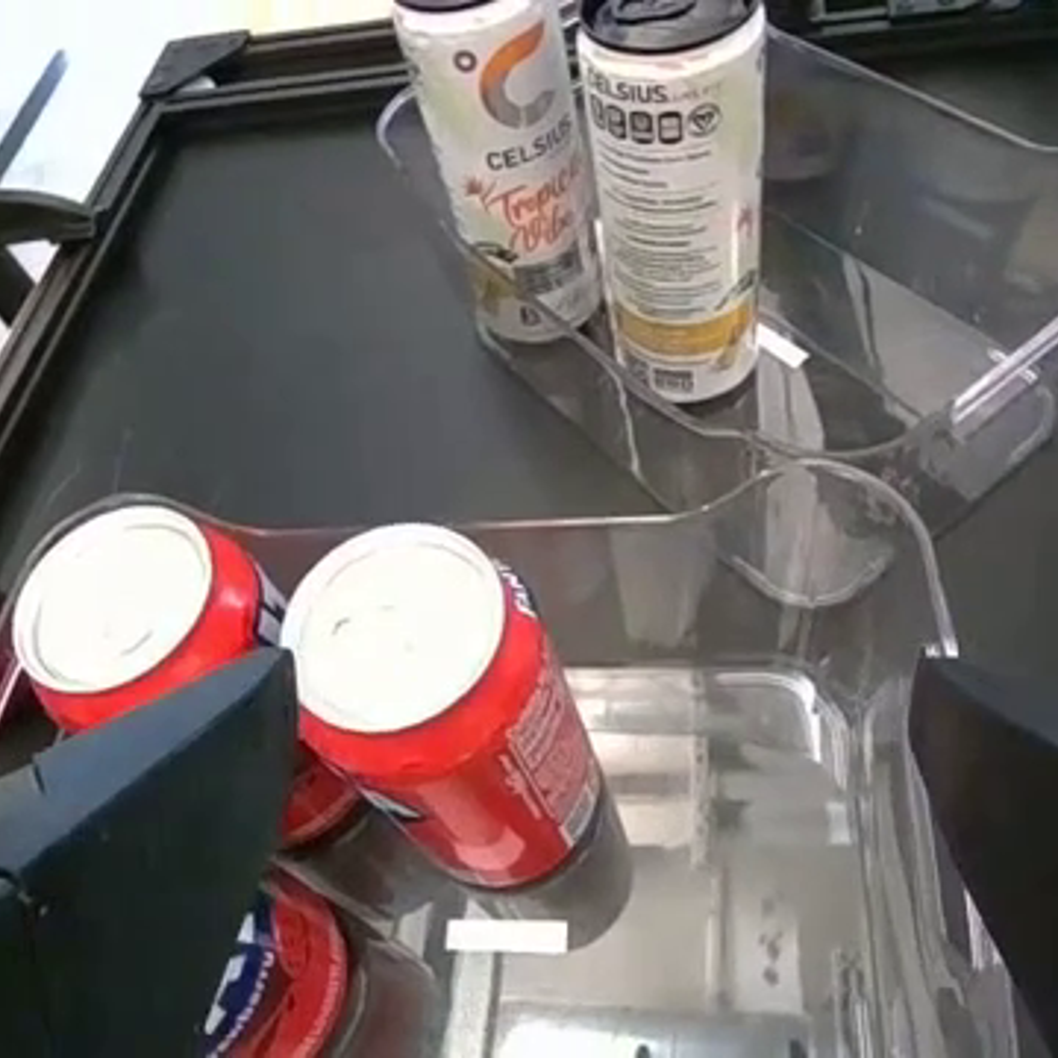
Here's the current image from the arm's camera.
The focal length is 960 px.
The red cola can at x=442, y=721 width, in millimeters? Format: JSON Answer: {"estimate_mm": 58}
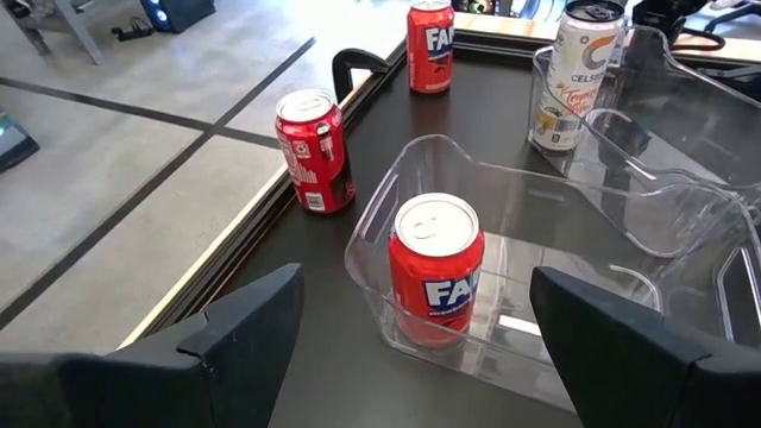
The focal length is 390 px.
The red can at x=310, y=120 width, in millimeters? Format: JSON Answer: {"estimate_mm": 60}
